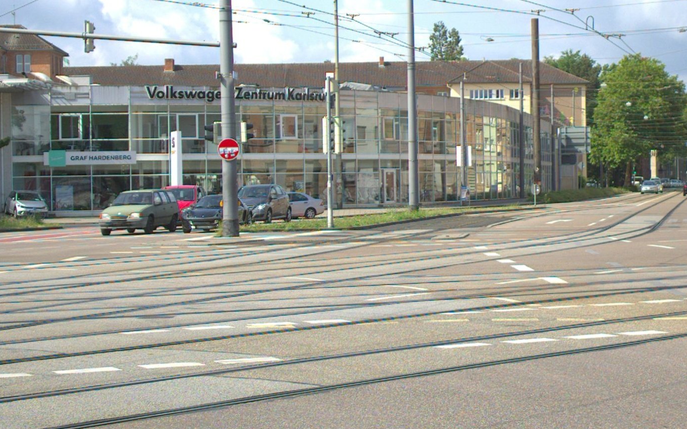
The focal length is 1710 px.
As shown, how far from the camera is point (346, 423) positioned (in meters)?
11.0

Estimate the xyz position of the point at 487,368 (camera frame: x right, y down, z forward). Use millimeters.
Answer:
(1190, 1264, 14117)

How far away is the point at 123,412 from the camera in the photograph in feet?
37.4

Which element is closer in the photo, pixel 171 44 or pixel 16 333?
pixel 16 333

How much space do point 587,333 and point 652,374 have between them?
3632 millimetres

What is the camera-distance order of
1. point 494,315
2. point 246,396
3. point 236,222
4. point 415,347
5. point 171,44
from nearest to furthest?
point 246,396 < point 415,347 < point 494,315 < point 171,44 < point 236,222

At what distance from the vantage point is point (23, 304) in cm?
2256

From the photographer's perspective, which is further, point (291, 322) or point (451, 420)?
point (291, 322)

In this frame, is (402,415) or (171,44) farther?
(171,44)

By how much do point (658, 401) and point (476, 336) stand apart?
493cm

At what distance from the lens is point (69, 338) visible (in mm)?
17543

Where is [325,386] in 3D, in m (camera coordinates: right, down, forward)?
(-0.13, 1.29, 12.90)

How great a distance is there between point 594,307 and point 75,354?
7351 millimetres

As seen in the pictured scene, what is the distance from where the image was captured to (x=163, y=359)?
49.3 ft

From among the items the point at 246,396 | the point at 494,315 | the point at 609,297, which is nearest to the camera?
the point at 246,396

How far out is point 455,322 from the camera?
61.0ft

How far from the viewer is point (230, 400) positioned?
1201 cm

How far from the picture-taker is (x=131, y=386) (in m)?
13.2

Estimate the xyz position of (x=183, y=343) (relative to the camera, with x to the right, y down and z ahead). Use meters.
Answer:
(-1.56, 1.25, 16.73)

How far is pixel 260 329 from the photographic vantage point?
18.3 m

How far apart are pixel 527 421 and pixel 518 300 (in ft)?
35.1

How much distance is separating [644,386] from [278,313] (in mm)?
8076

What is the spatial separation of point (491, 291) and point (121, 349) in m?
8.83
